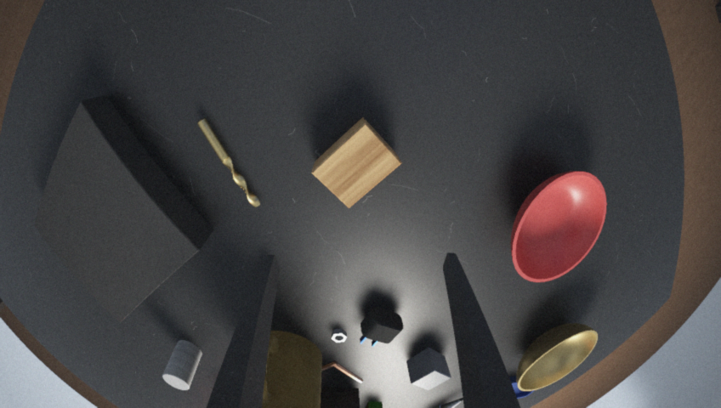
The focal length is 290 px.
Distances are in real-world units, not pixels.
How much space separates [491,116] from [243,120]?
6.60 inches

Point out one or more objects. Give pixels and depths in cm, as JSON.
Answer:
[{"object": "nut", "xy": [338, 337], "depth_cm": 26.3}, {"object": "bowl", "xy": [558, 225], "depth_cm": 22.1}, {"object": "plug", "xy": [381, 325], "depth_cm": 23.1}, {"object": "block", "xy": [355, 163], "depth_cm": 16.9}, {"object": "hex key", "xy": [343, 370], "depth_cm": 28.6}, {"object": "mug", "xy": [292, 372], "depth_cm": 22.2}]

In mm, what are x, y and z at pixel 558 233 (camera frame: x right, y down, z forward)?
(181, 27, 224)

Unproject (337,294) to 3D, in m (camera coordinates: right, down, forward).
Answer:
(-0.020, 0.078, 0.241)

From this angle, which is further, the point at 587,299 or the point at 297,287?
the point at 587,299

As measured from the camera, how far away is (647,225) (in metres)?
0.239

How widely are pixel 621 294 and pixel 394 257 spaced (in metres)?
0.372

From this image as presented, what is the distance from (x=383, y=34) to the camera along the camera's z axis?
0.518ft

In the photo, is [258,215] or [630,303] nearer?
[258,215]

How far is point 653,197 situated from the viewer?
0.222 m

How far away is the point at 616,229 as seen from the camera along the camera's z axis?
235mm

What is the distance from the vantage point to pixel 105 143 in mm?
143

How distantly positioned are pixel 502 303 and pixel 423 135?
194mm

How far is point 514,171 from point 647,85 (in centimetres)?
18.8

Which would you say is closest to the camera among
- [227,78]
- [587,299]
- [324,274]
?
[227,78]

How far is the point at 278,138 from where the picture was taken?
183mm

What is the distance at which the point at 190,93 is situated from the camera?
16.4 cm

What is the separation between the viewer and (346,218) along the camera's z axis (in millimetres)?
210
